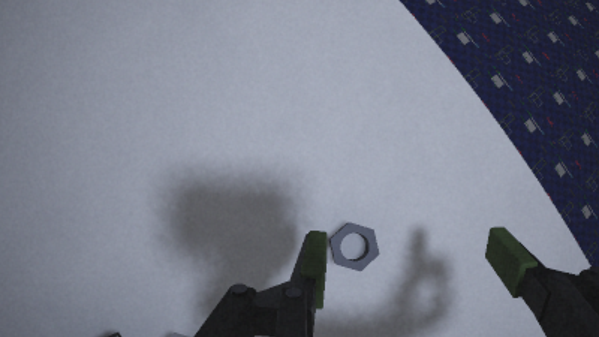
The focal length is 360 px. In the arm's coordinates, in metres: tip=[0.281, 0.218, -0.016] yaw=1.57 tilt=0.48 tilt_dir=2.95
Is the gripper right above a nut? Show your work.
Nut: pixel (370, 246)
Spot straight below the gripper: (375, 242)
Gap right in the picture ≈ -0.003 m
Gap up in the picture ≈ -0.002 m
Picture right, in the arm's axes = (cos(yaw), sin(yaw)) = (cos(1.57), sin(1.57)) = (0.001, 1.000)
Picture up, in the arm's axes = (-sin(yaw), cos(yaw)) = (-1.000, 0.001)
Move = gap right × picture right + gap up × picture up = -0.003 × (0.001, 1.000) + (-0.002) × (-1.000, 0.001) = (0.002, -0.003) m
Target = tip + move = (0.281, 0.218) + (0.002, -0.003) = (0.283, 0.215) m
Distance to move = √(0.002² + (-0.003)²) = 0.004 m
Lined up (within 0.02 m)? 0.004 < 0.02, so yes
